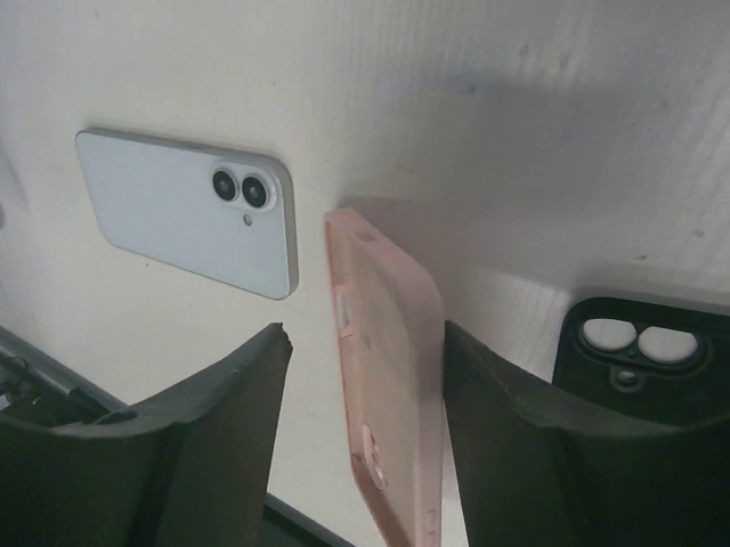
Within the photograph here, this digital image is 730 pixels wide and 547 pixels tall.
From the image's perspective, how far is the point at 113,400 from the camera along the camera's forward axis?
39.4 cm

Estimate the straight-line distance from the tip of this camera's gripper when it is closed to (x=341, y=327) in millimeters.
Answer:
51

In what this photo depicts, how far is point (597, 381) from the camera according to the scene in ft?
0.535

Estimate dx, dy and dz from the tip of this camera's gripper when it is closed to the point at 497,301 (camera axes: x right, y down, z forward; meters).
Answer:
(0.052, -0.009, 0.023)

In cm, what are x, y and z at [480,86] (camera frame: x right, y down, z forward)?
(3.7, -6.2, 14.2)

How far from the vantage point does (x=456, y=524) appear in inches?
9.53

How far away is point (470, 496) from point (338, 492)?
7.93 inches

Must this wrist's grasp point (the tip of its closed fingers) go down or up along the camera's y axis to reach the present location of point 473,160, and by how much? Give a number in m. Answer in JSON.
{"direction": "up", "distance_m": 0.059}

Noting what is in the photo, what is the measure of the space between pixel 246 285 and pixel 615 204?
0.556 feet

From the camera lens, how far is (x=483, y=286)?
0.567 ft

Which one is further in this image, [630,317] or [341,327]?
[341,327]

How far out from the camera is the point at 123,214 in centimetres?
25.7

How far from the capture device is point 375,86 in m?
0.158

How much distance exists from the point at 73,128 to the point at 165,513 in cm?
26.1

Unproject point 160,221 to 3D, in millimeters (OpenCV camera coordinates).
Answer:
(-113, -32, 242)

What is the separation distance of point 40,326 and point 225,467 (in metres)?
0.410

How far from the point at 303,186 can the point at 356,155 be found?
3.1cm

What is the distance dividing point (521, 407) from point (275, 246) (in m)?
0.153

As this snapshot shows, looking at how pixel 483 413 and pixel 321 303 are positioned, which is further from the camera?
pixel 321 303

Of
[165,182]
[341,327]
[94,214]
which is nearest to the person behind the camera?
[341,327]

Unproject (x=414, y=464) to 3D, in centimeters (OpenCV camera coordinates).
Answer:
(1.7, 6.4, 15.3)

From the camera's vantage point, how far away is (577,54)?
0.126 metres

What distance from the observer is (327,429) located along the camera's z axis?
0.850ft

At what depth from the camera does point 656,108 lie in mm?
123

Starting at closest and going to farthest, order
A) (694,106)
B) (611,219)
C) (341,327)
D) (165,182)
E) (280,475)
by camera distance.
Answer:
(694,106), (611,219), (341,327), (165,182), (280,475)

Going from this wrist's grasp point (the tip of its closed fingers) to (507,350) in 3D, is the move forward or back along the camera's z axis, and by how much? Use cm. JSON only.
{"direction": "forward", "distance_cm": 3.0}

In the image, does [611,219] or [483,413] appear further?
[611,219]
